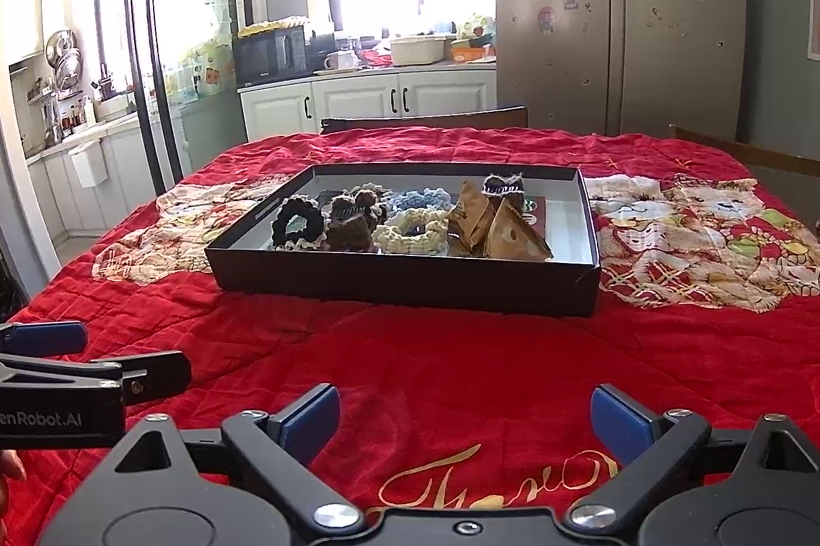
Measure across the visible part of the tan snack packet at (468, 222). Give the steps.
Actual span: about 4.4 cm
Endpoints: (460, 240), (482, 194)
Span in the image = sqrt((482 - 460)^2 + (240 - 194)^2) = 51 px
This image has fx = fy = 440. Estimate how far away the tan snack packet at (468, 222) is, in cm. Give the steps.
Distance = focal length * actual span / span in the image = 440 * 4.4 / 51 = 38.0 cm
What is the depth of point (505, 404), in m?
0.236
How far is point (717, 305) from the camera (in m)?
0.301
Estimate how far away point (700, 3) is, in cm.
113.4
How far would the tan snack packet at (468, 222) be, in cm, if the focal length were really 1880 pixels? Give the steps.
Distance = focal length * actual span / span in the image = 1880 * 4.4 / 51 = 162.2 cm
